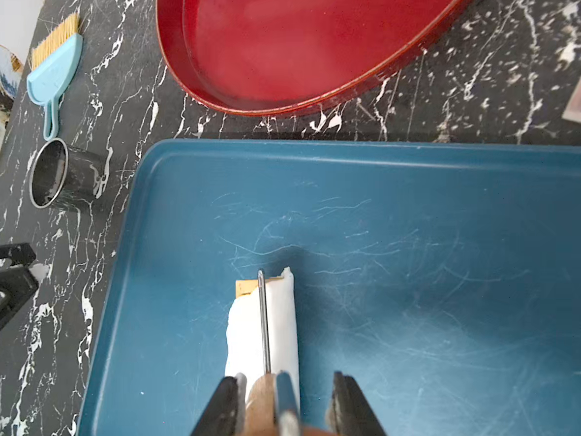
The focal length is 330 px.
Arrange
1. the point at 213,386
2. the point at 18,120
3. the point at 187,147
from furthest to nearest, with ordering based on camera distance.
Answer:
the point at 18,120 > the point at 187,147 > the point at 213,386

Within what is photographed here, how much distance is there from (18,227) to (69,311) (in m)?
0.159

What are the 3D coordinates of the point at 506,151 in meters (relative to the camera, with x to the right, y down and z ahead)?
(0.106, -0.030, 0.160)

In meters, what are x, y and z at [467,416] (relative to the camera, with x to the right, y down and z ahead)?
(0.081, 0.084, 0.155)

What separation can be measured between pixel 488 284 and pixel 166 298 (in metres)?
0.215

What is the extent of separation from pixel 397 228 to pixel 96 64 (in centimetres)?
38.0

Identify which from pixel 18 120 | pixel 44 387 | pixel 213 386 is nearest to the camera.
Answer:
pixel 213 386

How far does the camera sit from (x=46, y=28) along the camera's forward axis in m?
0.451

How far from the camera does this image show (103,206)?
322 mm

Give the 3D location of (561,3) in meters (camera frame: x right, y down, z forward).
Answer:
(0.137, -0.101, 0.163)

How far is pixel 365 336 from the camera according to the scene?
18.1cm

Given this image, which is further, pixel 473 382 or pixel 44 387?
pixel 44 387

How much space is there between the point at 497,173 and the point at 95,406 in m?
0.331

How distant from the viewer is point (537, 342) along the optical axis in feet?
0.482

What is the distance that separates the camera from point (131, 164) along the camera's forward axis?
1.020 ft

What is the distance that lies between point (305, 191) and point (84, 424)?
253 millimetres

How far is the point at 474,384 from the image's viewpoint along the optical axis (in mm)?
156

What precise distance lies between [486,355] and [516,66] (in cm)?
13.6

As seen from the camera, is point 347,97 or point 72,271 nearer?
point 347,97

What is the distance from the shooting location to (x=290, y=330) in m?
0.178

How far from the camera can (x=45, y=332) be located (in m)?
0.337

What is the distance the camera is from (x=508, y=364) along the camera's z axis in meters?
0.151

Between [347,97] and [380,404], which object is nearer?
[380,404]
